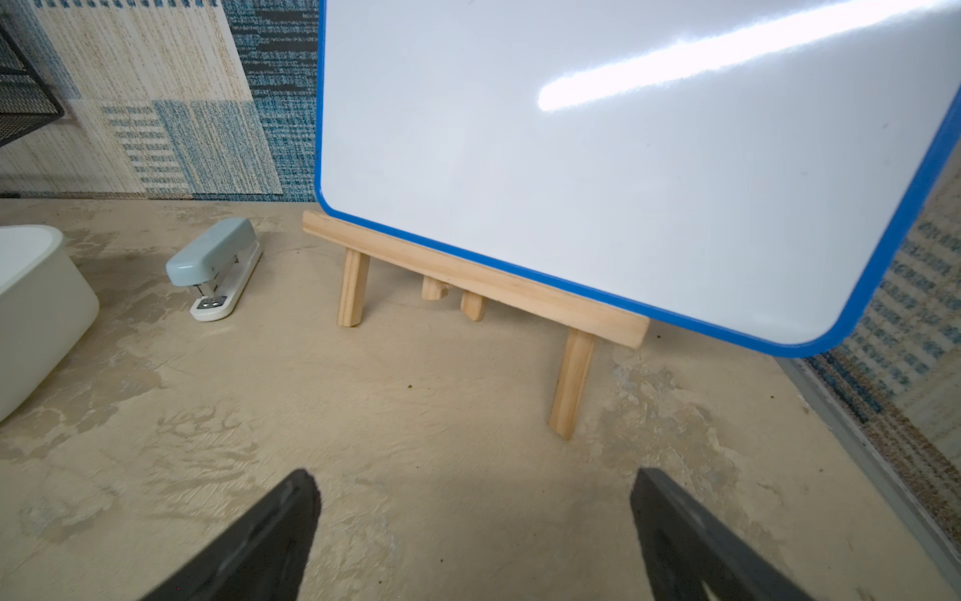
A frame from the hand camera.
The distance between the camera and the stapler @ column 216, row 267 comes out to 10.9 inches.
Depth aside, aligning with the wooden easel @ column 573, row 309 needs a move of 1.9 inches to the right and 0.3 inches up.
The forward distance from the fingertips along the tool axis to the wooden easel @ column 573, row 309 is 3.3 inches.
